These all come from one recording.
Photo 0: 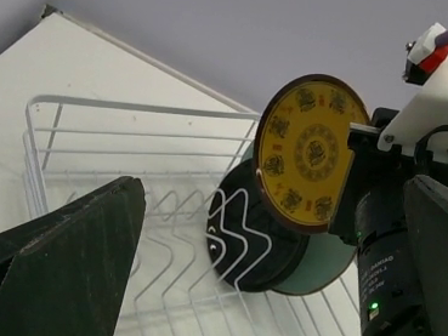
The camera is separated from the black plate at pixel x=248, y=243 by 20.9 inches.
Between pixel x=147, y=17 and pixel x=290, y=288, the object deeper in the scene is pixel x=147, y=17.
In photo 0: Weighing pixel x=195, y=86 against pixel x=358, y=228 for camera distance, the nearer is pixel x=358, y=228.
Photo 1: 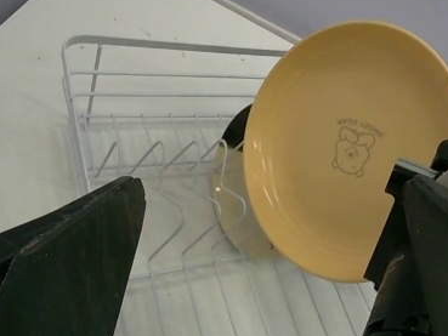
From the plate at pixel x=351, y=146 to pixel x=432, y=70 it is 3.4 inches.
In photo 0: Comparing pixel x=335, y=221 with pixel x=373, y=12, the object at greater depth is pixel x=373, y=12.
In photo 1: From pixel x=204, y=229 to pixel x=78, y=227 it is 14.9 inches.
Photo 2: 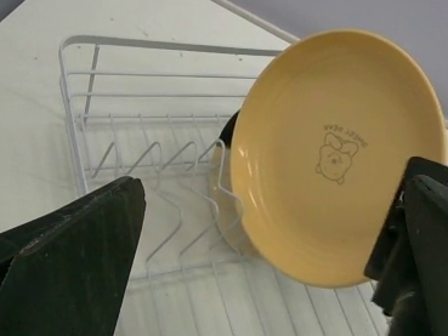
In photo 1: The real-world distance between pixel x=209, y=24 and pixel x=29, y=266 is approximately 24.1 inches.
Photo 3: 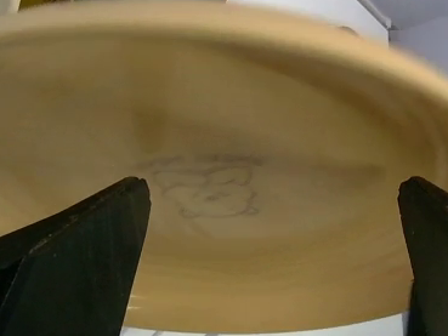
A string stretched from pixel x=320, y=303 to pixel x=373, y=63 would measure 5.6 inches.
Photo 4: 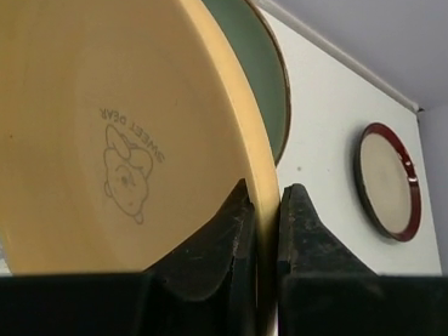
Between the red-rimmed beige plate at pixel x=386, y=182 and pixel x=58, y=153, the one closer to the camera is pixel x=58, y=153.
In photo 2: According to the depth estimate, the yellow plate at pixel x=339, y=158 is 14.3 inches from the camera.
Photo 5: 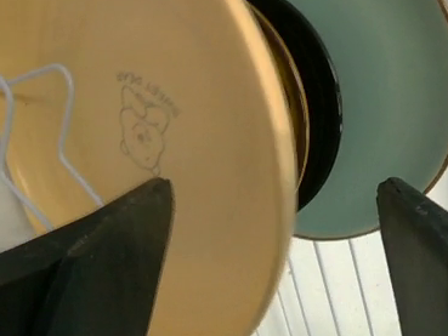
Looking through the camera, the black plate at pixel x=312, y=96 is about 9.8 inches away.
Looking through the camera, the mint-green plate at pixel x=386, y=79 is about 9.6 inches away.
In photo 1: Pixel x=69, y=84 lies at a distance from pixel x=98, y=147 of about 4.0 inches.
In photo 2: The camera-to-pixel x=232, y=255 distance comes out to 19.1 inches.
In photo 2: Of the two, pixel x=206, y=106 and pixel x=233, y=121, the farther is pixel x=206, y=106.
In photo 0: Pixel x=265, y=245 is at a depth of 20.2 inches.
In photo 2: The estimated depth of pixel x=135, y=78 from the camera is 22.2 inches.
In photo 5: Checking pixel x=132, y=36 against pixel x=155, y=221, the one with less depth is pixel x=155, y=221.
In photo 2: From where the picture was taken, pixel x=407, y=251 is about 8.2 inches away.
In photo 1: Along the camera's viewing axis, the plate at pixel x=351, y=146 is 14.3 inches out.
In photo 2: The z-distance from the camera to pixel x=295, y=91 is 15.3 inches.
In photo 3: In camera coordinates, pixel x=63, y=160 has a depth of 6.8 inches.
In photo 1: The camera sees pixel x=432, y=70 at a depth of 12.3 inches.
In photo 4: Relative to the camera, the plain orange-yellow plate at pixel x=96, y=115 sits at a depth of 8.2 inches.
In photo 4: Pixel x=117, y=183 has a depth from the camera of 8.3 inches.
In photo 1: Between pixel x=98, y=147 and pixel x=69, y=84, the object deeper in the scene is pixel x=98, y=147.
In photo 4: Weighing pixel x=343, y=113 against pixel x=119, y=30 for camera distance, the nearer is pixel x=119, y=30.
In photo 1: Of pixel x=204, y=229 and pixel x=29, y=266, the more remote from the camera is pixel x=204, y=229.
